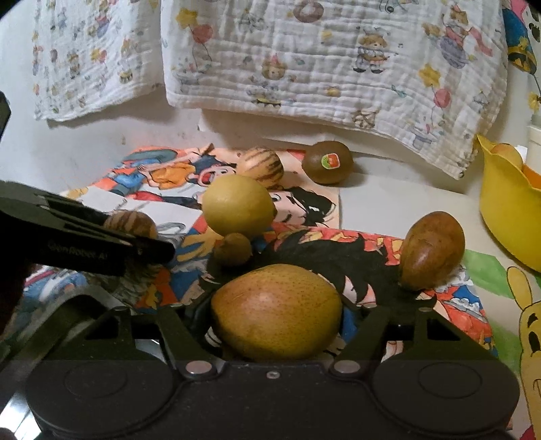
As for point (144, 283) and point (335, 125), the farther away is point (335, 125).
Point (364, 68) sits 241 mm from the camera.
As for point (266, 257) and point (183, 178), the farther away is point (183, 178).
The vector from point (144, 283) to point (364, 68) has a length of 323 mm.
Between point (340, 233) and point (143, 173), the one that lies farther from the camera is point (143, 173).
The distance of point (143, 173) from point (266, 257) is about 252 mm.
